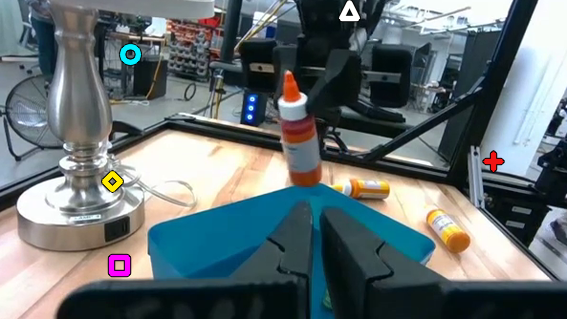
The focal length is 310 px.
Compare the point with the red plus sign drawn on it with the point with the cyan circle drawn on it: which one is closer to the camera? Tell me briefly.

Looks like the point with the red plus sign drawn on it.

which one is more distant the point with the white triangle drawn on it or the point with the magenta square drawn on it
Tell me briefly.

The point with the magenta square drawn on it is more distant.

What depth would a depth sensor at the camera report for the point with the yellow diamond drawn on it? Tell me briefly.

Roughly 41.1 centimetres from the viewpoint.

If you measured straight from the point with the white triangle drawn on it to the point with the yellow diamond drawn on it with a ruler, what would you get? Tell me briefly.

It's about 35.5 centimetres.

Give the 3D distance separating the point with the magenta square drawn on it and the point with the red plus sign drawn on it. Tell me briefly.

My estimate is 376.6 centimetres.

